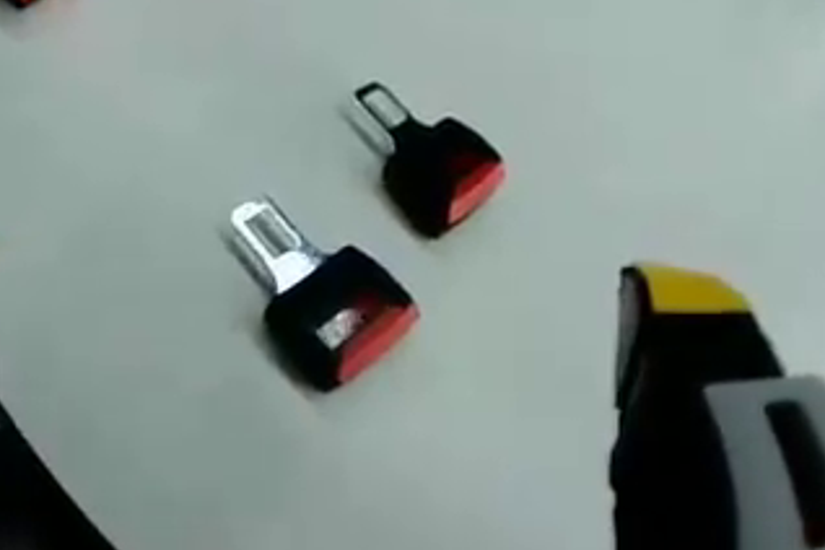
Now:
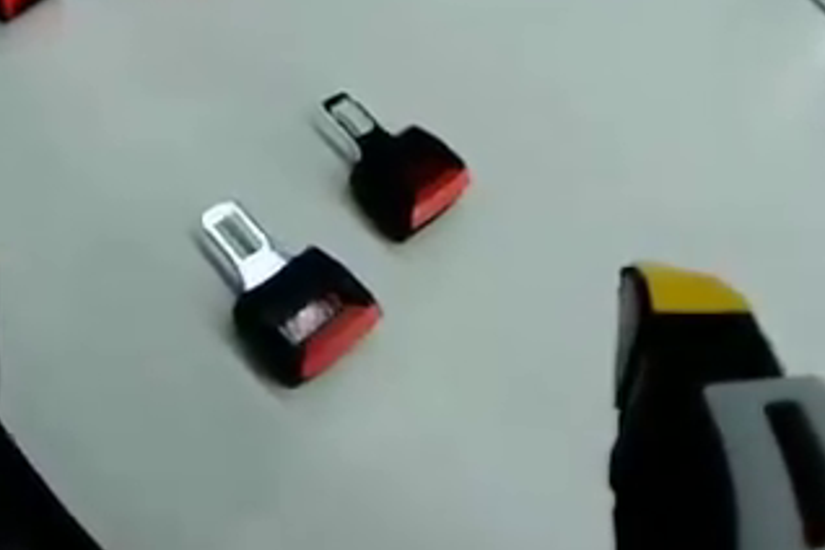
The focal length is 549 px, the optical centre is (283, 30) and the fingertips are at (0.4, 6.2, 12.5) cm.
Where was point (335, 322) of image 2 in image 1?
[373, 325]
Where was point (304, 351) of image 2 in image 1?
[341, 355]
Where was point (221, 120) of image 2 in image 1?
[248, 111]
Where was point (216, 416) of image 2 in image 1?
[242, 423]
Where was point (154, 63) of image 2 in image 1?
[177, 51]
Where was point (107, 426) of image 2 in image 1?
[132, 435]
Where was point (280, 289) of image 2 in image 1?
[315, 290]
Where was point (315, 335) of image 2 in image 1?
[352, 339]
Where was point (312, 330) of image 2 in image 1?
[350, 334]
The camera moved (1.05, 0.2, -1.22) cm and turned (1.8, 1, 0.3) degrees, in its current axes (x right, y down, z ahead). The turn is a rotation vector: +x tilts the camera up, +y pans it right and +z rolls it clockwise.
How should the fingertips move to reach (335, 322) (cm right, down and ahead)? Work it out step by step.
Match in image 1: (373, 325)
Lens distortion: too large to triangulate
Depth by eye ≈ 19.7 cm
Right of the camera ≈ 2.1 cm
Down from the camera ≈ 11.7 cm
From the fingertips = (right, down, depth) − fingertips = (2.1, 11.7, 19.7) − (0.4, 6.2, 12.5) = (1.7, 5.5, 7.2) cm
Would the fingertips close on that exact spot? no
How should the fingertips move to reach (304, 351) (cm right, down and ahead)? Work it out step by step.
Match in image 1: (341, 355)
Lens distortion: too large to triangulate
Depth by eye ≈ 18.8 cm
Right of the camera ≈ 0.8 cm
Down from the camera ≈ 12.5 cm
From the fingertips = (right, down, depth) − fingertips = (0.8, 12.5, 18.8) − (0.4, 6.2, 12.5) = (0.4, 6.3, 6.3) cm
Would the fingertips close on that exact spot? no
